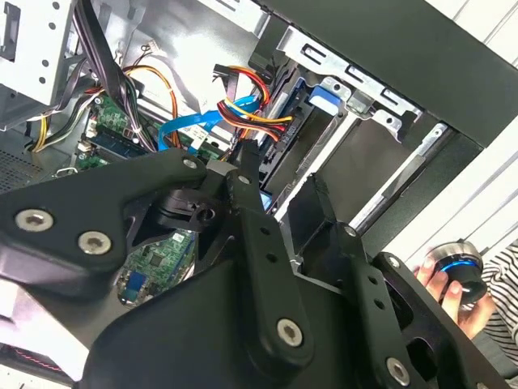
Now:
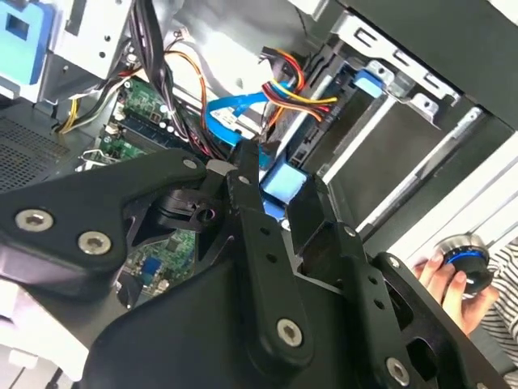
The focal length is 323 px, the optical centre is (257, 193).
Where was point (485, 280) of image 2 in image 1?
[480, 290]
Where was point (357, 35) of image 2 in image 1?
[304, 52]
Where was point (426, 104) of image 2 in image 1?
[389, 120]
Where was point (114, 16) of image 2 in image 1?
[50, 40]
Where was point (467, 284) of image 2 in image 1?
[463, 293]
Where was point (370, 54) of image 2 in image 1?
[320, 72]
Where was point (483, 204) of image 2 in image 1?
[474, 211]
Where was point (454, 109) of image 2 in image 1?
[417, 125]
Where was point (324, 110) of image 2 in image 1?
[280, 130]
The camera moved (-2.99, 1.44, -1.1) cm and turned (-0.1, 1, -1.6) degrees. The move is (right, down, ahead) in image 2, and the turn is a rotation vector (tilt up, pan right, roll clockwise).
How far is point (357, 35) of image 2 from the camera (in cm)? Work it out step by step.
Same point in image 1: (304, 52)
Lens distortion: small
Corrected for the turn = (304, 52) rotated by (0.1, -1, 1.6) degrees = (302, 53)
Parallax in x = 302 - 357 = -55 px
Pixels from centre = 302 - 257 = 45 px
Depth = (focal length * move right - pixels from centre * move ahead) / parallax = (323 * (-2.99) - 45 * (-1.1)) / (-55) = (-965.77 - (-49.5)) / (-55) = -916.27 / (-55) = 16.7 cm
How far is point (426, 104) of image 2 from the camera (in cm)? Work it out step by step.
Same point in image 1: (389, 120)
Lens distortion: small
Corrected for the turn = (389, 120) rotated by (0.1, -1, 1.6) degrees = (384, 124)
Parallax in x = 384 - 426 = -42 px
Pixels from centre = 384 - 257 = 127 px
Depth = (focal length * move right - pixels from centre * move ahead) / parallax = (323 * (-2.99) - 127 * (-1.1)) / (-42) = (-965.77 - (-139.7)) / (-42) = -826.07 / (-42) = 19.7 cm
